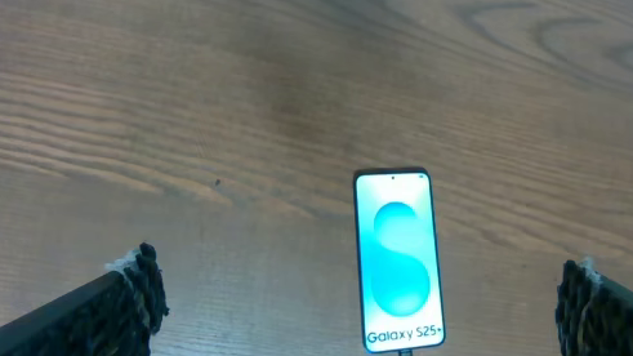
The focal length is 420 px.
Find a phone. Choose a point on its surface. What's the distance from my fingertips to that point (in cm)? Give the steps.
Where the fingertips would meet: at (360, 290), depth ≈ 9.5 cm
Phone: at (400, 276), depth ≈ 38.0 cm
Ahead = object depth - fingertip depth = 38.0 - 9.5 = 28.5 cm
Right of the fingertips ≈ 3.3 cm
Down from the fingertips ≈ 8.8 cm
Straight-line distance = sqrt(ahead^2 + right^2 + down^2) = sqrt(28.5^2 + 3.3^2 + 8.8^2) = 30.0 cm
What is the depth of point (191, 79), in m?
0.391
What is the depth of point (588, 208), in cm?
44.8
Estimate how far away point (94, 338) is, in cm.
7.7
